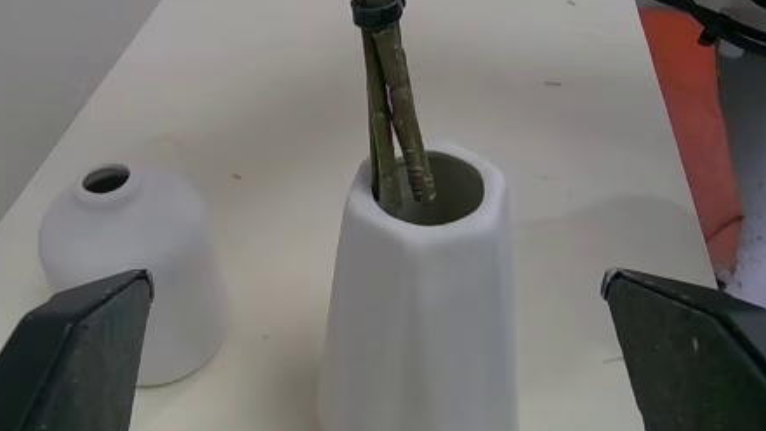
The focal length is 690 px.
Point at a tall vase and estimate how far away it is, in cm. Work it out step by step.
Pixel: (417, 383)
Edge pixels: (327, 339), (513, 339)
Size in the image = 513 - 327 = 186 px
Actual size ≈ 5.5 cm
Distance = focal length × actual size / size in the image = 690 × 5.5 / 186 = 20.4 cm
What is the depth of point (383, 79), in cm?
16.0
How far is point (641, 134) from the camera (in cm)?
40.4
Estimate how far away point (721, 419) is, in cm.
7.5
